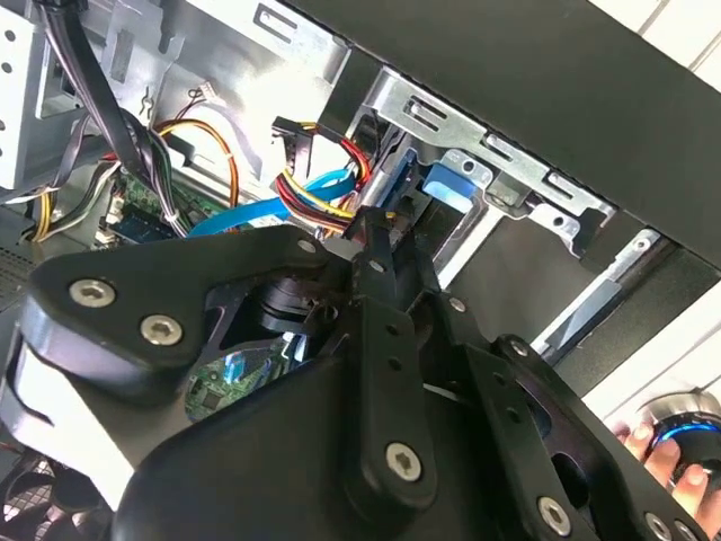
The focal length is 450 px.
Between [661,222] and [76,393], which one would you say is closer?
[76,393]

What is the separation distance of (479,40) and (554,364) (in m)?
0.109

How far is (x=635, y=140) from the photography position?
118 mm

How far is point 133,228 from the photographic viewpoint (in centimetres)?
30.8

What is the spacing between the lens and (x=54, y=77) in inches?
8.28

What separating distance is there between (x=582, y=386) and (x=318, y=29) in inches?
5.72

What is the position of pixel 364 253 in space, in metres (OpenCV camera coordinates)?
(0.002, -0.004, 0.124)

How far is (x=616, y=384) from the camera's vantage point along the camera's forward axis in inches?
14.82

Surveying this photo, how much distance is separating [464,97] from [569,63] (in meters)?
0.027

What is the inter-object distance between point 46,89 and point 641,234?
0.251 m

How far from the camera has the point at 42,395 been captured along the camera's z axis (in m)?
0.068

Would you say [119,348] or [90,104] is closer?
[119,348]

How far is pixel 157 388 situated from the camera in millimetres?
66

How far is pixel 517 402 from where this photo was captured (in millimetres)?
88

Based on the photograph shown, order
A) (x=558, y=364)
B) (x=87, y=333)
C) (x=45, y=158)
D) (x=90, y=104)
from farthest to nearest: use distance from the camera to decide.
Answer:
(x=45, y=158), (x=90, y=104), (x=558, y=364), (x=87, y=333)

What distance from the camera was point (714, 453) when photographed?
33.9 cm

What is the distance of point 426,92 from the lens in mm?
122

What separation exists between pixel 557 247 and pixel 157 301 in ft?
0.603

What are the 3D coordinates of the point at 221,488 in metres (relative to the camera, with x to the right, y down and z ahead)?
(-0.017, 0.027, 0.055)

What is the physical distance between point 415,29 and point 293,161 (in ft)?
0.224

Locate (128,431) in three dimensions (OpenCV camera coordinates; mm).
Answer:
(-33, 23, 63)

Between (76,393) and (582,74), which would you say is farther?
(582,74)

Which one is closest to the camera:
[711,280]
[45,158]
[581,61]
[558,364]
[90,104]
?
[581,61]
